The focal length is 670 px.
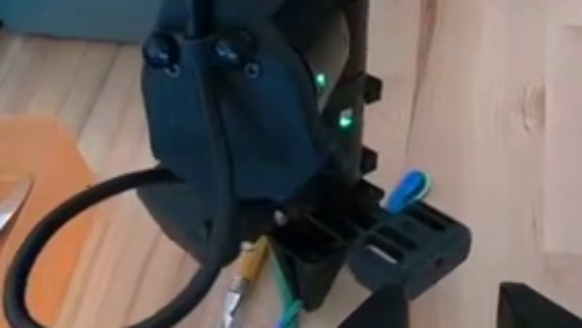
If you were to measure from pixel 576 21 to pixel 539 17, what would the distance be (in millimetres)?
28

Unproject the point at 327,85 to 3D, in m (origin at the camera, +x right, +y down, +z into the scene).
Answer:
(0.014, -0.028, 0.247)

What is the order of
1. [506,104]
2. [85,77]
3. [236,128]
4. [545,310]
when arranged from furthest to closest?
1. [85,77]
2. [506,104]
3. [236,128]
4. [545,310]

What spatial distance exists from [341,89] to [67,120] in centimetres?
34.2

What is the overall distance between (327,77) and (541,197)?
219mm

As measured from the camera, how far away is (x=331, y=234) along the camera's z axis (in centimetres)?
34.0

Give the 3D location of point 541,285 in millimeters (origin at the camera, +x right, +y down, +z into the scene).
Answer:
(146, 71, 370)

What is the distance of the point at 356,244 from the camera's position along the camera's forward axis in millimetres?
324

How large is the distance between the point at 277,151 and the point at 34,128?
10.63 inches

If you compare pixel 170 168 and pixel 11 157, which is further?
pixel 11 157

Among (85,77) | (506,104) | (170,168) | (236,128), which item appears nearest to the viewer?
(236,128)

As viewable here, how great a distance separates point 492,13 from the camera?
0.510 m

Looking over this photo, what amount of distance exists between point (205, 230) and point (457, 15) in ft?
1.025

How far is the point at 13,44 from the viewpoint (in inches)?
25.09

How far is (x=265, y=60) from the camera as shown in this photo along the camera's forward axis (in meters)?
0.231

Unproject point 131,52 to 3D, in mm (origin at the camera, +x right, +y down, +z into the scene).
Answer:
(-130, -92, 591)

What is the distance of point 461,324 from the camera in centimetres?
37.0

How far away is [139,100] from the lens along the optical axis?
0.554m

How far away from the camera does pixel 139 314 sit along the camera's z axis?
43.6 centimetres

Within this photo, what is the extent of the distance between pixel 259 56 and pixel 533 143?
26.3cm

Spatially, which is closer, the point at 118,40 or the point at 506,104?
the point at 506,104

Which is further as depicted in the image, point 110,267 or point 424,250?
point 110,267

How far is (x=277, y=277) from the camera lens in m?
0.420
